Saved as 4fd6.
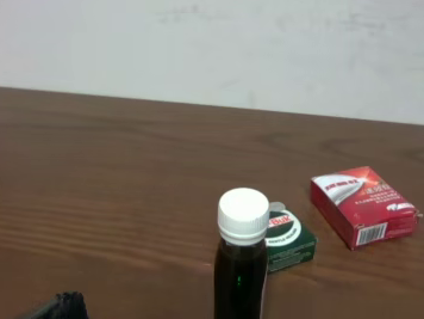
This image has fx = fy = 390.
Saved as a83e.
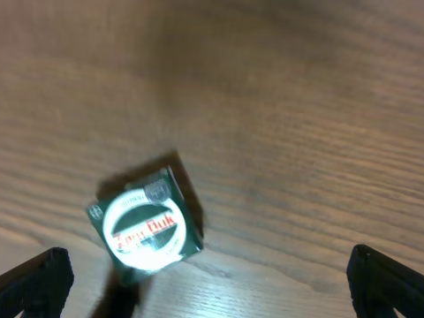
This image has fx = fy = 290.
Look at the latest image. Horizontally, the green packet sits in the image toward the left.
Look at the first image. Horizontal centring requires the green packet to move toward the left.
